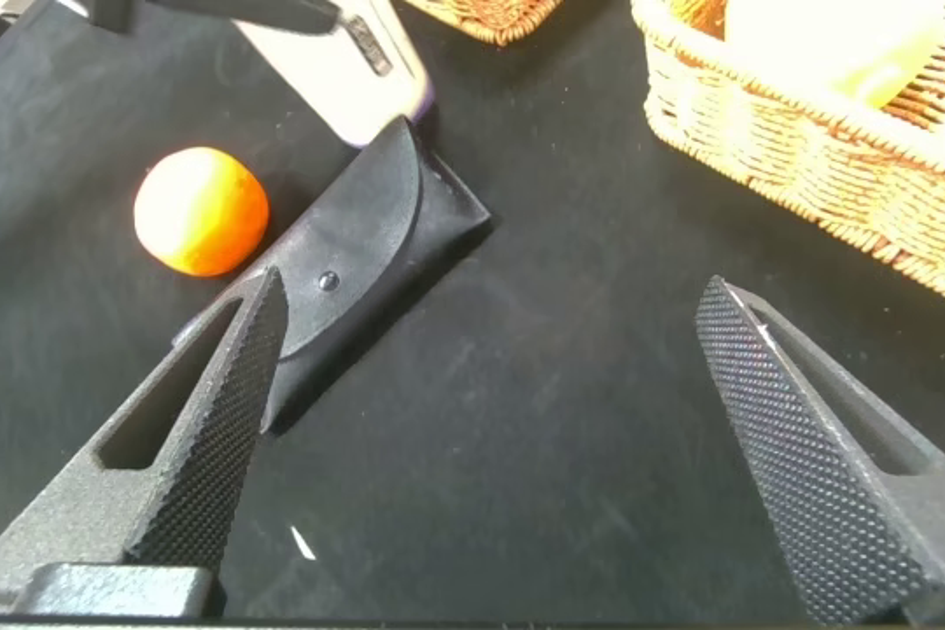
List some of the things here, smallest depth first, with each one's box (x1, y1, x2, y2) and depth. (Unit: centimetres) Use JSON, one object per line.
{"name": "yellow fruit", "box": [724, 0, 943, 108], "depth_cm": 19.4}
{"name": "black leather glasses case", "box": [178, 119, 490, 430], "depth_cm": 27.8}
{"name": "orange fruit", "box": [135, 147, 270, 276], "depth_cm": 31.4}

